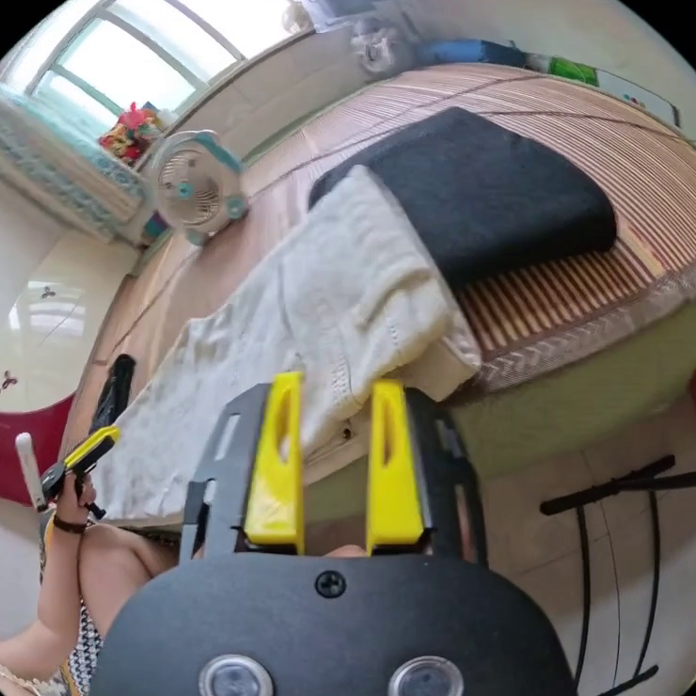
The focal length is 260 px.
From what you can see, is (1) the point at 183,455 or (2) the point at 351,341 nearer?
(2) the point at 351,341

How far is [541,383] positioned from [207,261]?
2.789 ft

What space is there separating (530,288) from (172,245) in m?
1.612

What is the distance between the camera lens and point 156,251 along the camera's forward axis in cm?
149.1

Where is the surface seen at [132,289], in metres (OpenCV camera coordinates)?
(-1.532, -0.475, 1.501)

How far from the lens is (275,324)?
11.76 inches

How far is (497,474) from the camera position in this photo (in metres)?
0.231

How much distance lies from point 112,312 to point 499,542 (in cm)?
227.5

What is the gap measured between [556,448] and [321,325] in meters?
0.268

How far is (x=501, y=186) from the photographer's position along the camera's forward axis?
241mm

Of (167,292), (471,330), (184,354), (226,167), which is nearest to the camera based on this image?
(471,330)

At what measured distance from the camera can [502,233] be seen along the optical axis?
8.44 inches

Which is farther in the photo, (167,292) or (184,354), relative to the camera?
(167,292)

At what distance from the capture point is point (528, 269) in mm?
238

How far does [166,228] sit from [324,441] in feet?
7.459

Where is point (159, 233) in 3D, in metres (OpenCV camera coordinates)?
(-1.488, -0.967, 1.708)

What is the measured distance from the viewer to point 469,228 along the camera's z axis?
0.777 ft

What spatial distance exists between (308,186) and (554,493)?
40.28 inches

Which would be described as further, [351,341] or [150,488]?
[150,488]

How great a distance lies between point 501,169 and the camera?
25.2 cm

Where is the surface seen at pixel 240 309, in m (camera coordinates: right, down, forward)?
(-0.171, -0.064, 0.402)

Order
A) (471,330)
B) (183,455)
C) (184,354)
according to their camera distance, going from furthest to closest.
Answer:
(184,354) → (183,455) → (471,330)

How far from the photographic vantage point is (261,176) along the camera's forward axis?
930 millimetres
